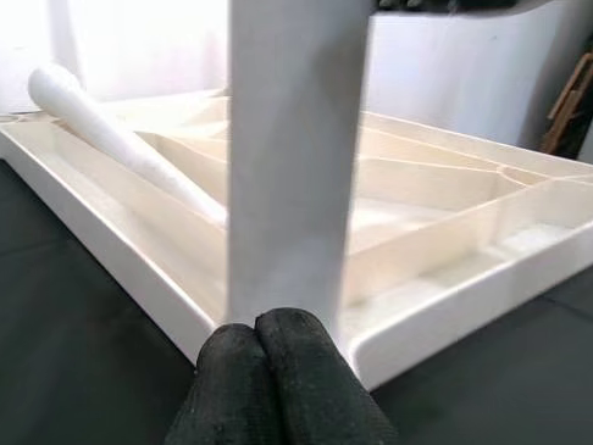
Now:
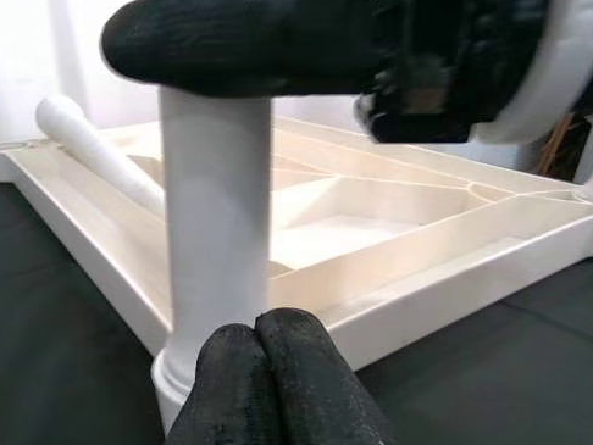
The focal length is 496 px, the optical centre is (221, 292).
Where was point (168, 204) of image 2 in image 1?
moved
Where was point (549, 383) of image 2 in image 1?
[584, 376]
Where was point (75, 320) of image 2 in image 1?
[72, 302]
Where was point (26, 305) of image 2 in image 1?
[19, 285]
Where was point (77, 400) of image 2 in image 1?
[77, 390]
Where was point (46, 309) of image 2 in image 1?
[41, 289]
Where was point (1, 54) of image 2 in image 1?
out of view
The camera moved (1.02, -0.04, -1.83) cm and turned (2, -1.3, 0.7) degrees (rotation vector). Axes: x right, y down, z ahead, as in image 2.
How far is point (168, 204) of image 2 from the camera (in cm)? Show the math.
In image 1: it moved, so can't triangulate
Depth ~ 13.7 cm
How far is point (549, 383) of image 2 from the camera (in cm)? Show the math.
In image 1: (584, 376)
Lens distortion: too large to triangulate
Depth ~ 21.5 cm
